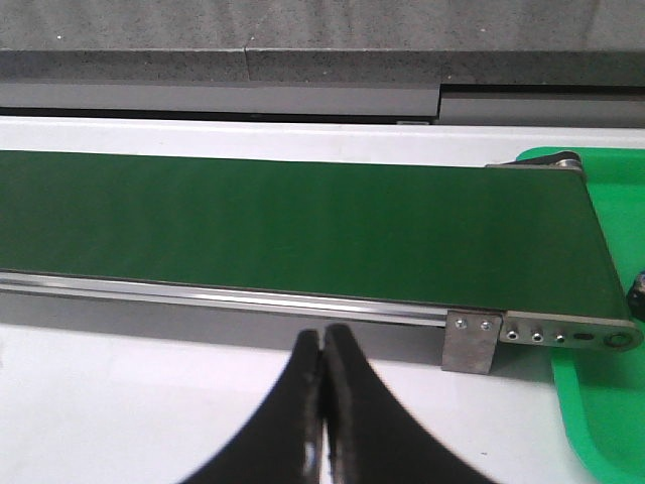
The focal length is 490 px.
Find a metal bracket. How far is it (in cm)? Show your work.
Pixel: (471, 330)
Endpoints: (445, 338), (496, 344)
Size in the image = √((496 - 445)² + (344 - 338)²) = 51 px
Physical size ≈ 3.3 cm
Depth = focal length × physical size / size in the image = 490 × 3.3 / 51 = 31.7 cm
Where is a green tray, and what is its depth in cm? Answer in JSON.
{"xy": [601, 385], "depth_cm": 34.8}
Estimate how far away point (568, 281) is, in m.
0.331
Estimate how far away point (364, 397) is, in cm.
8.2
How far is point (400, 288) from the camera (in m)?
0.337
